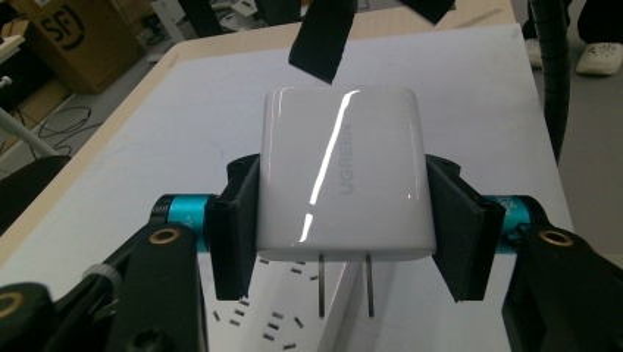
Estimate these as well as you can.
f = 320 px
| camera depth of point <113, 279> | 3 in |
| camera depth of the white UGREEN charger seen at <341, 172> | 4 in |
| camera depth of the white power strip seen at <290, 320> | 7 in |
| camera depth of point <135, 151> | 16 in |
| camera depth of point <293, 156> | 4 in |
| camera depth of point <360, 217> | 4 in |
